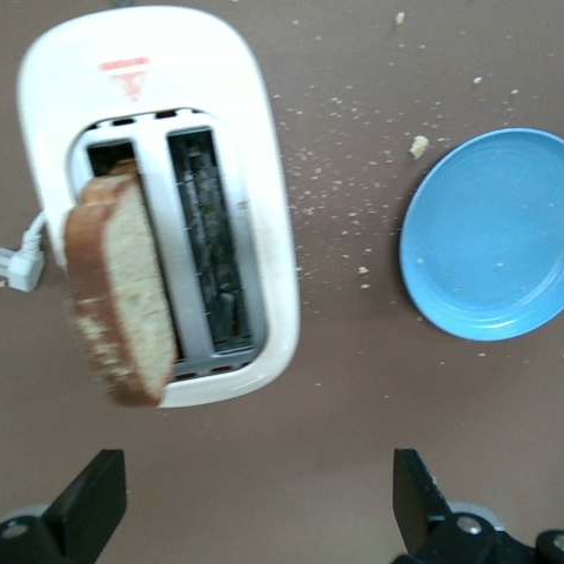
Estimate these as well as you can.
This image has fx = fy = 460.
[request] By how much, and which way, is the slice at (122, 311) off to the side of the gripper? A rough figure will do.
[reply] It's 6 cm to the left.
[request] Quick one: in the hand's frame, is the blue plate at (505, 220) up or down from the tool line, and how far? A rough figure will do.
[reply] About 10 cm up.
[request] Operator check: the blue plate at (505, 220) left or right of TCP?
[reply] From what I can see, right.
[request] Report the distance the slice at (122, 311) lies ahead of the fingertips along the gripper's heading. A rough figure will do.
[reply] The slice at (122, 311): 3 cm.
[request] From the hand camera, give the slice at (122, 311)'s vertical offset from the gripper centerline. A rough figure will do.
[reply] Around 5 cm up, I think.
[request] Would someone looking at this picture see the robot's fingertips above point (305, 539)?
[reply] Yes.
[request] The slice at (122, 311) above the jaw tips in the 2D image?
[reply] Yes.
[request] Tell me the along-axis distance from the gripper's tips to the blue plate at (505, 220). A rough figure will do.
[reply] Roughly 28 cm.
